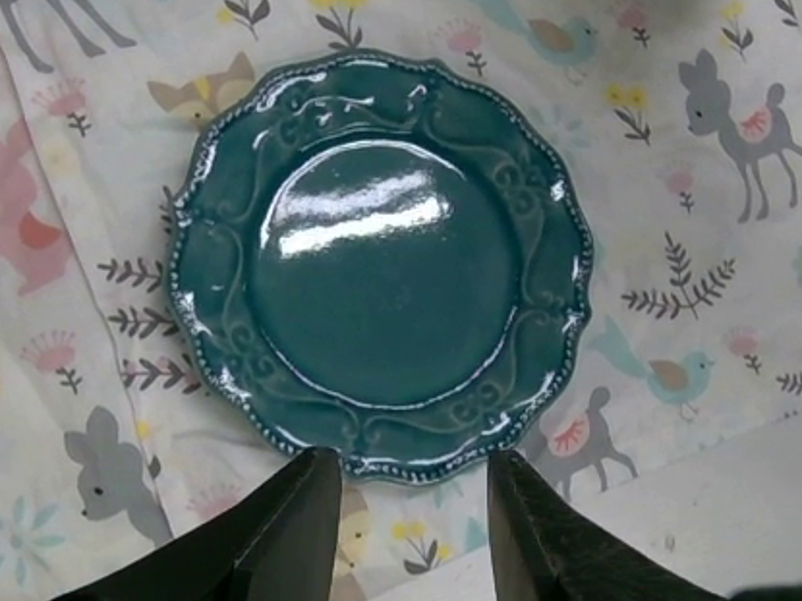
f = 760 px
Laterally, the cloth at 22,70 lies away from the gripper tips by 17.7 centimetres to the left.
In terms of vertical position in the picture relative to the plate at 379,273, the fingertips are further down.
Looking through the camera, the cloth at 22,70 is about 32.9 centimetres away.
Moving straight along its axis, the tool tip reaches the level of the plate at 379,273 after 19.0 centimetres.
